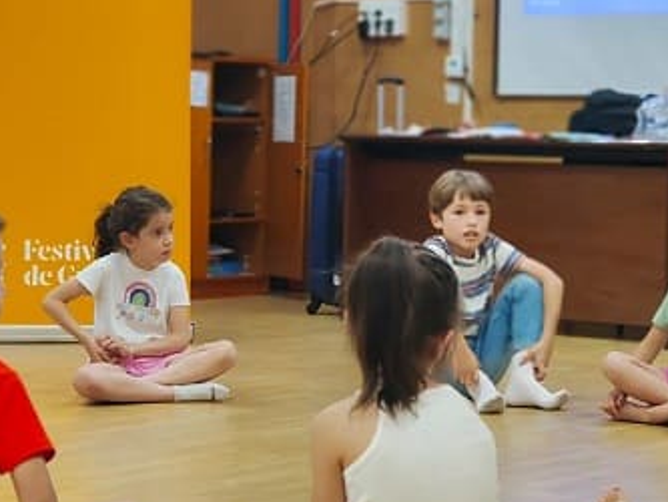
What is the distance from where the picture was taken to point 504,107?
31.6 feet

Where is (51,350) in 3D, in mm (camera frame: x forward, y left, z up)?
(6877, 1043, -366)

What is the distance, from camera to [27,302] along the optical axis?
7.00 meters

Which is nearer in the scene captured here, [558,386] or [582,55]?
[558,386]

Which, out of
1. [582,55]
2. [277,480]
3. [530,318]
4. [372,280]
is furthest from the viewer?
[582,55]

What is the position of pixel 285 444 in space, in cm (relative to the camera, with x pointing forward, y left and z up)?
(487, 13, -51)

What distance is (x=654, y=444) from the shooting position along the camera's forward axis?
5.02 meters

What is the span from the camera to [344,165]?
890 centimetres

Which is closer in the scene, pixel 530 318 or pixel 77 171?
pixel 530 318

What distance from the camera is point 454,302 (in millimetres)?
2762

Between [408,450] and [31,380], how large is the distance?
11.7 ft

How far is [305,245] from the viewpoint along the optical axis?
961 centimetres

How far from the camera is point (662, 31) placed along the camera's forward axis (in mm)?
8982

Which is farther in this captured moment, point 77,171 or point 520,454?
point 77,171

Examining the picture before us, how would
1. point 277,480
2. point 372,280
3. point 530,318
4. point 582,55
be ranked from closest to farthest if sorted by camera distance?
point 372,280 < point 277,480 < point 530,318 < point 582,55

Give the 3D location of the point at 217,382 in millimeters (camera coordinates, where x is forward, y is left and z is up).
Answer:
(6054, 378, -427)

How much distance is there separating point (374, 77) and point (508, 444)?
5306 mm

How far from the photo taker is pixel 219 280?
950cm

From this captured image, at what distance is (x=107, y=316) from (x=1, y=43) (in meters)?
1.59

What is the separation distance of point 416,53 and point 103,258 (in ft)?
14.5

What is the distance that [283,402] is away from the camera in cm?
570

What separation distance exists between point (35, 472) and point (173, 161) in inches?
178

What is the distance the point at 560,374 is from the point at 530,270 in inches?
41.8
